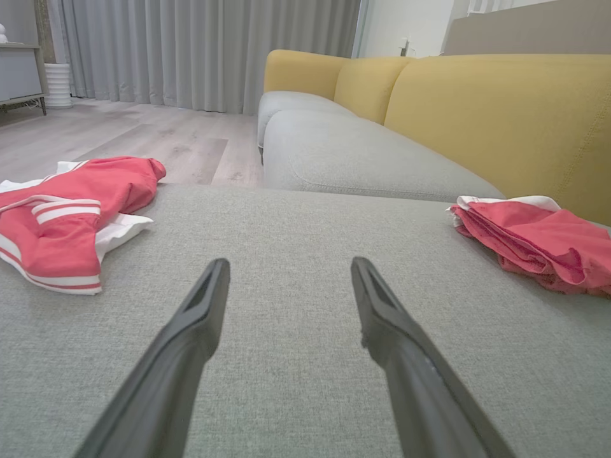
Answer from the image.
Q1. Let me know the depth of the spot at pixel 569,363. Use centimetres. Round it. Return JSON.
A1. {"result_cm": 23}

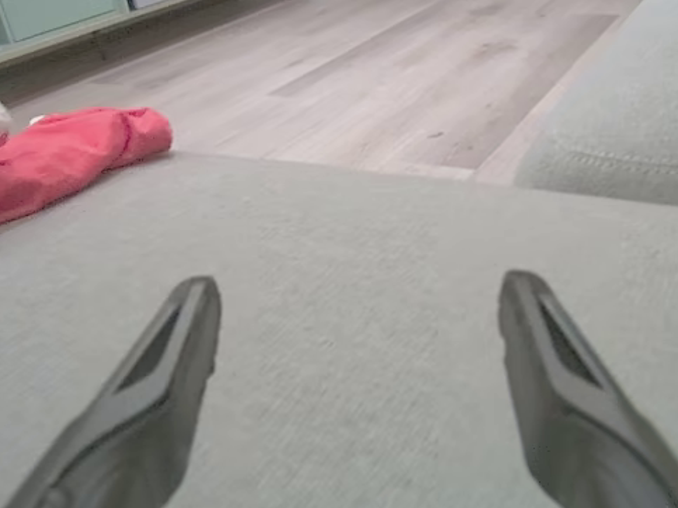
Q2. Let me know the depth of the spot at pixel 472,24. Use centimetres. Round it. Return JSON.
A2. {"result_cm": 227}

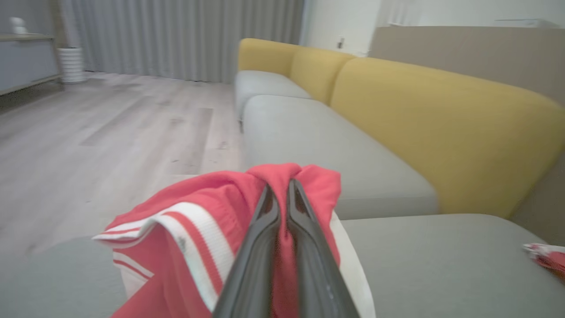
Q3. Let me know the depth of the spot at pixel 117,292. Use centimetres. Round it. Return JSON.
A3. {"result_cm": 27}

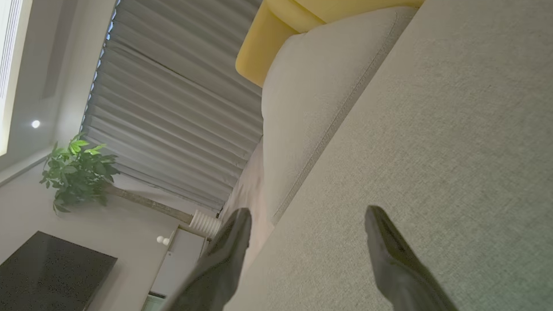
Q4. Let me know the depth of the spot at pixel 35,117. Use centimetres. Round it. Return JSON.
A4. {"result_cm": 343}

